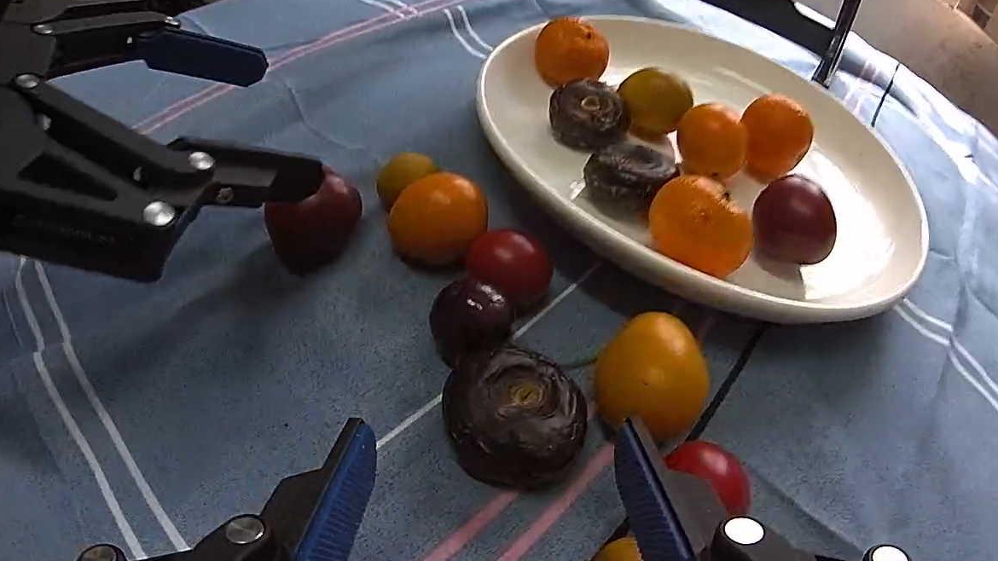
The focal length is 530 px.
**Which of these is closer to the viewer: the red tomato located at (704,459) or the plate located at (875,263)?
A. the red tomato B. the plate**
A

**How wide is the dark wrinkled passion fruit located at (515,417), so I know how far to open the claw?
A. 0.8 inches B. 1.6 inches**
B

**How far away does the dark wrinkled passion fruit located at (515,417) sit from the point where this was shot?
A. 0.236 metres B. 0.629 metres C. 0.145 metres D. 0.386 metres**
C

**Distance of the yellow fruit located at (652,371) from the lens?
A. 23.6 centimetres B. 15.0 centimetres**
B

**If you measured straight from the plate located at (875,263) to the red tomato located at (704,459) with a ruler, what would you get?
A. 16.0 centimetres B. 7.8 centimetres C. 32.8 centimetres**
A

